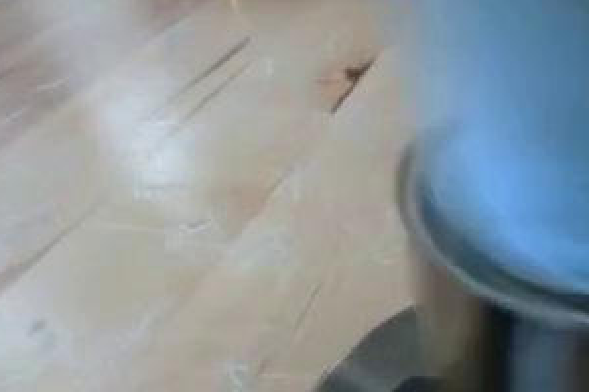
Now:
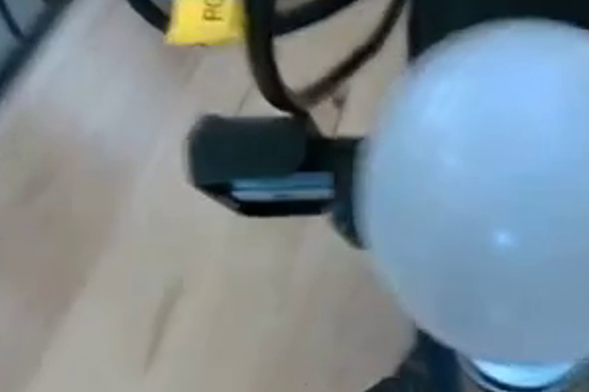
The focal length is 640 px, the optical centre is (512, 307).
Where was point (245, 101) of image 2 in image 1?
[225, 60]
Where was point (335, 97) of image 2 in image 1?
[349, 67]
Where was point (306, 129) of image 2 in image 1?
moved
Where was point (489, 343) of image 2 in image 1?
moved
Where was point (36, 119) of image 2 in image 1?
out of view
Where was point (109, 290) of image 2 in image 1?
out of view
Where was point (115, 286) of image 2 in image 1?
out of view
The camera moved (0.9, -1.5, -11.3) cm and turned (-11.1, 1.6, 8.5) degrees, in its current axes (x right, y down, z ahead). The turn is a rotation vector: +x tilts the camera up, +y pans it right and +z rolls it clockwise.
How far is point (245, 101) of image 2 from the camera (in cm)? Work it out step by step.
Match in image 1: (225, 60)
Lens distortion: small
Without the rotation = (225, 60) rotated by (11.1, -1.6, -8.5) degrees = (127, -46)
Disparity in y = -46 - 101 = -147 px
Pixels from centre = -46 - 307 = -353 px
Depth = (focal length * move down - pixels from centre * move ahead) / disparity = (640 * (-1.5) - (-353) * (-11.3)) / (-147) = (-960 - 3988.9) / (-147) = -4948.9 / (-147) = 33.7 cm
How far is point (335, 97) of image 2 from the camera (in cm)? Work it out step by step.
Match in image 1: (349, 67)
Lens distortion: small
Without the rotation = (349, 67) rotated by (11.1, -1.6, -8.5) degrees = (266, -58)
Disparity in y = -58 - 97 = -155 px
Pixels from centre = -58 - 307 = -365 px
Depth = (focal length * move down - pixels from centre * move ahead) / disparity = (640 * (-1.5) - (-365) * (-11.3)) / (-155) = (-960 - 4124.5) / (-155) = -5084.5 / (-155) = 32.8 cm
